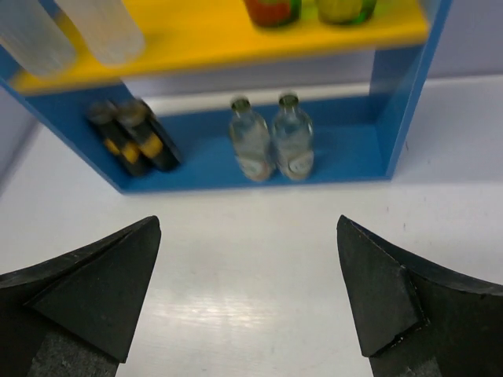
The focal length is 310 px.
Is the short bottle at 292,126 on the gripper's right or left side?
Right.
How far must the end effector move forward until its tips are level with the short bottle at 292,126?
10.5 in.
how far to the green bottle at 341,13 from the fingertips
10.4 in.
